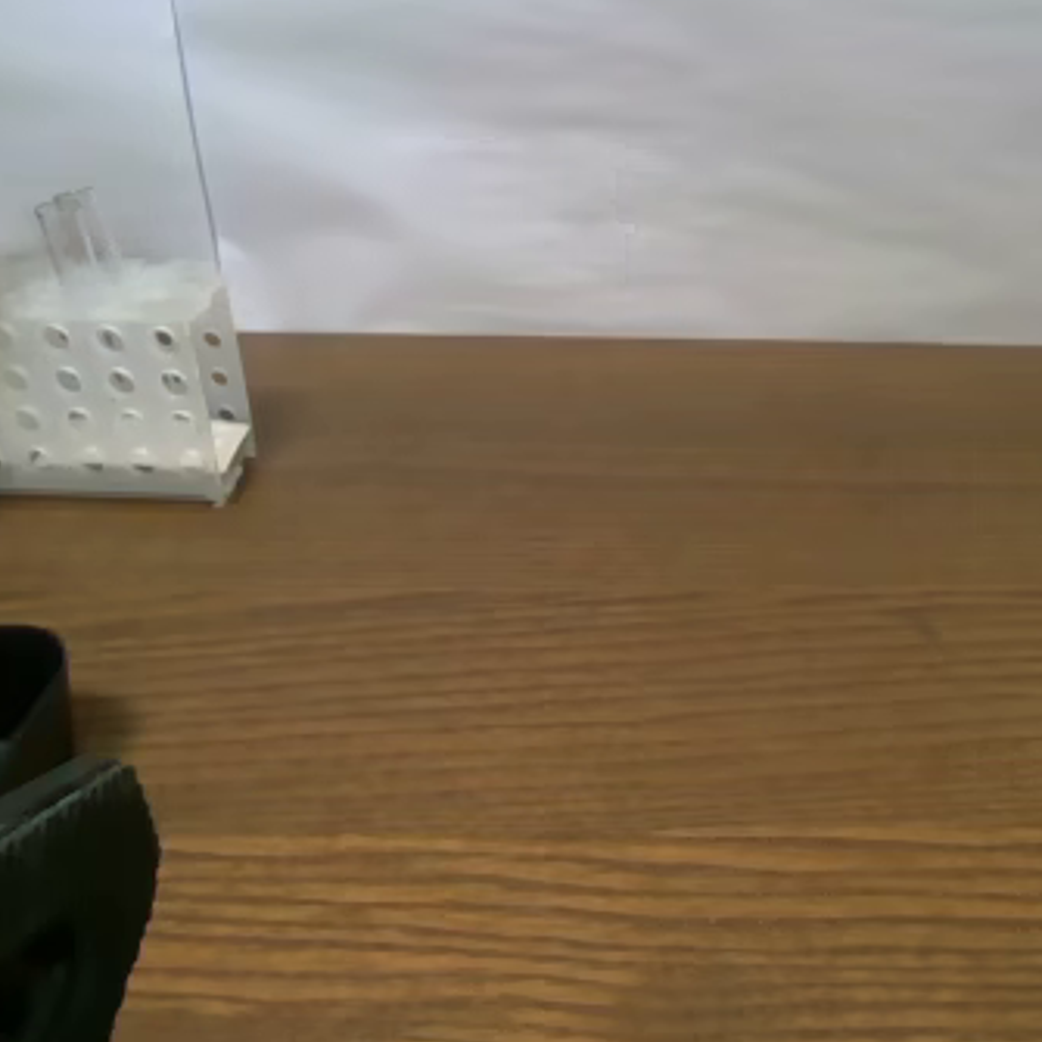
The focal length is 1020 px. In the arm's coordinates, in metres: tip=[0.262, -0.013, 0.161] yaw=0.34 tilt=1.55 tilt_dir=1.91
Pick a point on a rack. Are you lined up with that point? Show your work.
Rack: at (4, 390)
Spot straight below the gripper: below the image
Gap right in the image: about -0.273 m
Gap up in the image: about 0.322 m
Image right, in the arm's axes = (cos(yaw), sin(yaw)) = (cos(0.34), sin(0.34)) = (0.943, 0.333)
Image up, in the arm's axes = (-sin(yaw), cos(yaw)) = (-0.333, 0.943)
Move = gap right * image right + gap up * image up = -0.273 * (0.943, 0.333) + 0.322 * (-0.333, 0.943) = (-0.365, 0.213) m
Goal = tip + move = (0.262, -0.013) + (-0.365, 0.213) = (-0.103, 0.200) m
Distance to move = sqrt((-0.365)^2 + 0.213^2) = 0.423 m
Lined up (within 0.02 m)? 0.423 >= 0.02, so no
